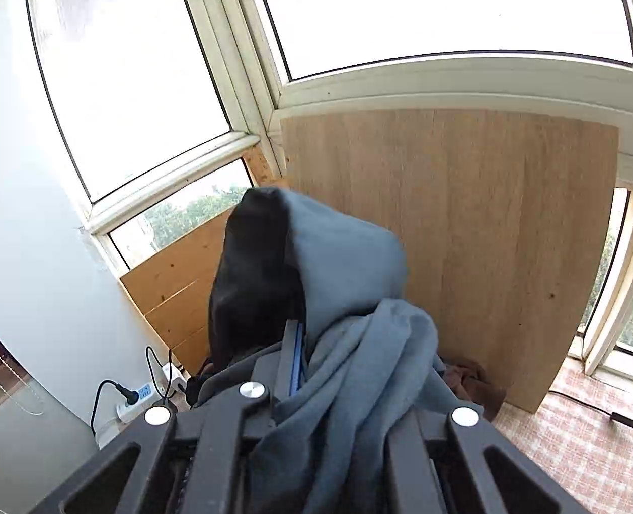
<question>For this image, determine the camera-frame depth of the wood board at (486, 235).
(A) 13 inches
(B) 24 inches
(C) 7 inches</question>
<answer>A</answer>
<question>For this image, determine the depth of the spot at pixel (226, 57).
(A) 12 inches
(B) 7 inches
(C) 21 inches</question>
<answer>C</answer>
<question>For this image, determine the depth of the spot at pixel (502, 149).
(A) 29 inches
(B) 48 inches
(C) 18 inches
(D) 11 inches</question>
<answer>D</answer>
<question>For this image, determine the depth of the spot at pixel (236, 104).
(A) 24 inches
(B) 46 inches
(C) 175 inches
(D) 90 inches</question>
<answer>A</answer>
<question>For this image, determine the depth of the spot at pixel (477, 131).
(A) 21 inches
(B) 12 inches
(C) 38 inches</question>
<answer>B</answer>
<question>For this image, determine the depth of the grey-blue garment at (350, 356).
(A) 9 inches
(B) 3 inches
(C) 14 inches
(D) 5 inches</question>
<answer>B</answer>
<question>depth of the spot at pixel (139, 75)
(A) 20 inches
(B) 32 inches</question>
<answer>A</answer>
